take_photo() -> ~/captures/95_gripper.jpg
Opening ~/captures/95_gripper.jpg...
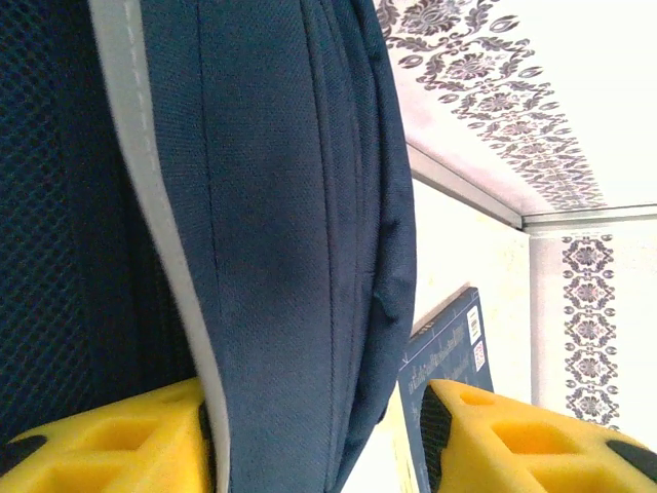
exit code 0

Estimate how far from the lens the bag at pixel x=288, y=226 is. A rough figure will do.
0.09 meters
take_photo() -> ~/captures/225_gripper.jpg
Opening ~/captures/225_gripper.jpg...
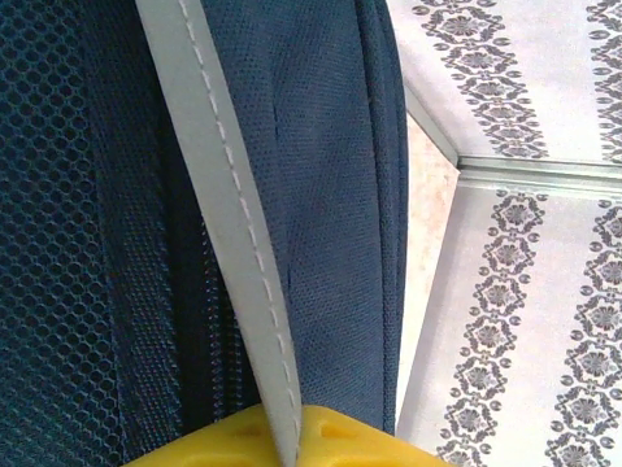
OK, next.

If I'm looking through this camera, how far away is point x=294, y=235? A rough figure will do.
0.10 meters
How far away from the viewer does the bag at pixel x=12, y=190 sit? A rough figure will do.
0.08 meters
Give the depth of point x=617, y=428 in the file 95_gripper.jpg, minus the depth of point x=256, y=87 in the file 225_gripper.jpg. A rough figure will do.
0.53 meters
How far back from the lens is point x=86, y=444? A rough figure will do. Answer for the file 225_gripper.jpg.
0.08 meters
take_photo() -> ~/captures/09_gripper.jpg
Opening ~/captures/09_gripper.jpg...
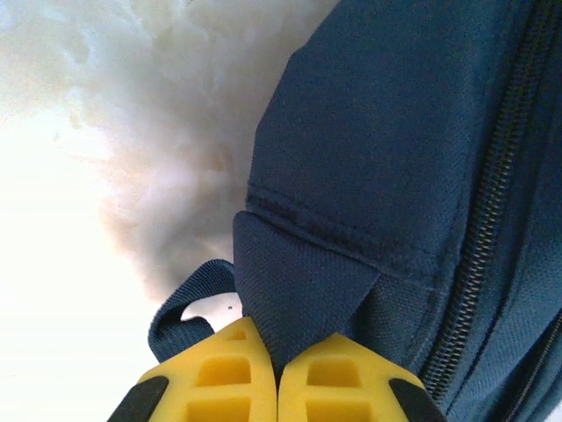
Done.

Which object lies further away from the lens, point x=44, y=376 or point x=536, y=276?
Point x=44, y=376
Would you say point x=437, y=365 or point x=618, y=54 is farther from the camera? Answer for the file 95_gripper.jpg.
Point x=437, y=365
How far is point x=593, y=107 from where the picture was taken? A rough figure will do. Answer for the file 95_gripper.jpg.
0.31 meters
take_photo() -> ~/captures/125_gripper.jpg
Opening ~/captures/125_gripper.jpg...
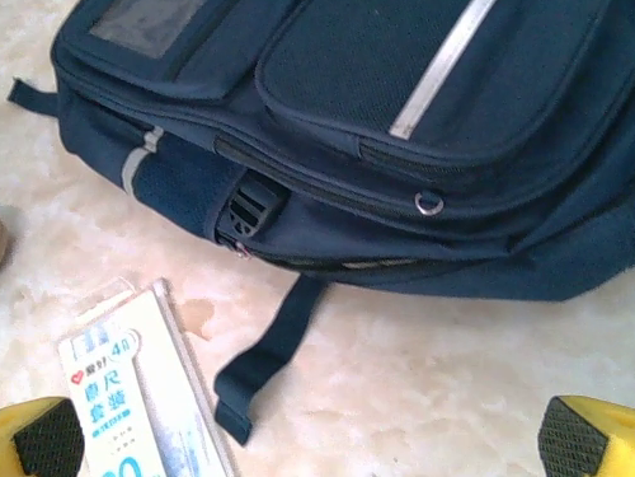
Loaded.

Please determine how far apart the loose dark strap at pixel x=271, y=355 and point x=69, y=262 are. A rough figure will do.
0.19 meters
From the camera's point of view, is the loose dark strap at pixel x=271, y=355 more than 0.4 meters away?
No
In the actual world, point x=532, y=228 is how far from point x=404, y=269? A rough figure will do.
0.07 meters
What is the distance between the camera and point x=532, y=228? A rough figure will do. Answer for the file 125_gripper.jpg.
0.25 meters
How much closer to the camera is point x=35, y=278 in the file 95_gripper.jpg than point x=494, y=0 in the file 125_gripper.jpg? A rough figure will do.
0.19 meters
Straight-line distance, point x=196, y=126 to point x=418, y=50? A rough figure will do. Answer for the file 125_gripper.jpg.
0.14 meters
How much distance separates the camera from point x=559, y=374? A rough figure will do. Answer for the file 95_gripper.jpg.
0.67 meters
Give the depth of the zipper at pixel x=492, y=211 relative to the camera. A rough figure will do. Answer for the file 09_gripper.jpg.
0.10 meters
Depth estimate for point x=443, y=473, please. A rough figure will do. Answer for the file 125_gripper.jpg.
0.26 meters
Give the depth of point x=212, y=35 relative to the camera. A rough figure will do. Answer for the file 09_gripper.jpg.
0.14 meters
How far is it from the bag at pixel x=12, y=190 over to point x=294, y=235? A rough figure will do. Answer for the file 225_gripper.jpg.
0.05 meters
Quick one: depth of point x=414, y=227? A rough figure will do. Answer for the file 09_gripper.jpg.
0.09 meters
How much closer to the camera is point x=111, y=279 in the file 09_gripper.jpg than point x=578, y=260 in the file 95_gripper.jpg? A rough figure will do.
0.51 meters
